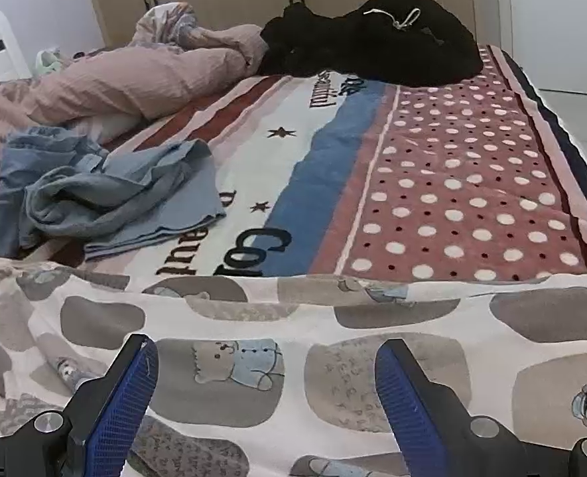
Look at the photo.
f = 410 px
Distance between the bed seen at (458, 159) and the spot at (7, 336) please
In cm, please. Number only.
58.5
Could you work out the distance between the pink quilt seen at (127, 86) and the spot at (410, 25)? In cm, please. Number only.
66.0
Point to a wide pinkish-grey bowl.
not in frame
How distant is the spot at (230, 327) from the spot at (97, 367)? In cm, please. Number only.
12.3
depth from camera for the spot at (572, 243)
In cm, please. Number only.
33.9
